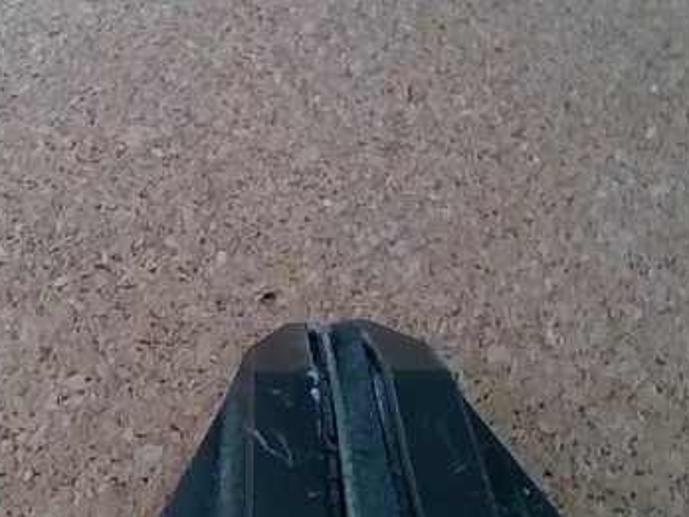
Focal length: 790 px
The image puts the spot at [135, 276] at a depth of 4.6 inches.
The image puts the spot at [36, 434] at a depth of 3.9 inches.
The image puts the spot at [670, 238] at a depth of 5.3 inches.
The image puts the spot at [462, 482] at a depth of 2.6 inches.
